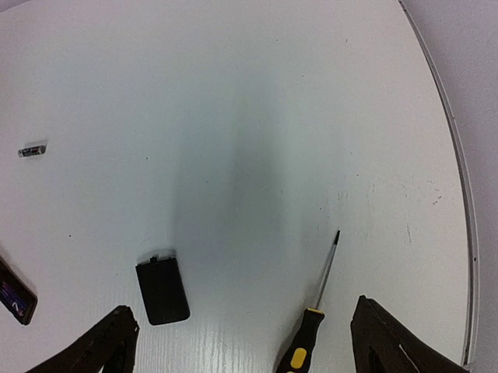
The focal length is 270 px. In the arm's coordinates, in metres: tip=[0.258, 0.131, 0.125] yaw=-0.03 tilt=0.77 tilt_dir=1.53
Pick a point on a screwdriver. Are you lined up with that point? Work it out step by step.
Screwdriver: at (311, 335)
Where the gripper would land if lowered vertically: (240, 293)
Error right in the image ≈ 0.058 m
Error up in the image ≈ -0.039 m
Image right, in the arm's axes = (cos(yaw), sin(yaw)) = (cos(-0.03), sin(-0.03)) = (1.000, -0.030)
Image up, in the arm's axes = (-sin(yaw), cos(yaw)) = (0.030, 1.000)
Move = error right × image right + error up × image up = 0.058 × (1.000, -0.030) + (-0.039) × (0.030, 1.000) = (0.057, -0.041) m
New position = tip + move = (0.258, 0.131) + (0.057, -0.041) = (0.315, 0.090) m
Length of the move = √(0.057² + (-0.041)²) = 0.070 m
Lined up (within 0.02 m)? 0.070 ≥ 0.02, so no
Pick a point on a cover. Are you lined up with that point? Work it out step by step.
Cover: at (162, 290)
Where the gripper would land if lowered vertically: (240, 293)
Error right in the image ≈ -0.069 m
Error up in the image ≈ 0.001 m
Image right, in the arm's axes = (cos(yaw), sin(yaw)) = (cos(-0.03), sin(-0.03)) = (1.000, -0.030)
Image up, in the arm's axes = (-sin(yaw), cos(yaw)) = (0.030, 1.000)
Move = error right × image right + error up × image up = -0.069 × (1.000, -0.030) + 0.001 × (0.030, 1.000) = (-0.069, 0.003) m
New position = tip + move = (0.258, 0.131) + (-0.069, 0.003) = (0.189, 0.134) m
Length of the move = √((-0.069)² + 0.003²) = 0.069 m
Lined up (within 0.02 m)? 0.069 ≥ 0.02, so no
